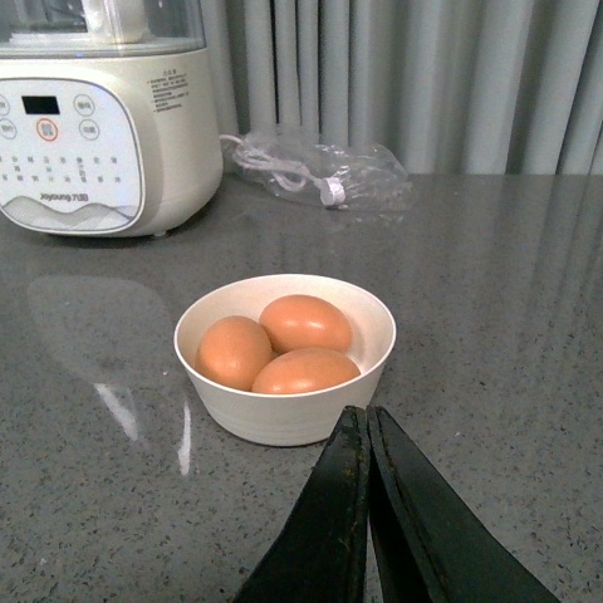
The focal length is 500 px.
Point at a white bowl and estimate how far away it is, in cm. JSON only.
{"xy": [294, 420], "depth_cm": 23.3}
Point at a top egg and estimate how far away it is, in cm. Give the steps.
Position in the image: (298, 320)
Edges: (260, 323), (348, 323)
Apparent size = 348 − 260 = 88 px
True size ≈ 5.2 cm
Depth = focal length × true size ÷ apparent size = 500 × 5.2 ÷ 88 = 29.5 cm
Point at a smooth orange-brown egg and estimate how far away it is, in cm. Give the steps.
Position in the image: (308, 369)
Edges: (259, 374), (355, 366)
Apparent size = √((355 − 259)² + (374 − 366)²) = 96 px
True size ≈ 4.9 cm
Depth = focal length × true size ÷ apparent size = 500 × 4.9 ÷ 96 = 25.5 cm
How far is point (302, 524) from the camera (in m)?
0.068
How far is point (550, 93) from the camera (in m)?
0.649
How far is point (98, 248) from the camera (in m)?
0.484
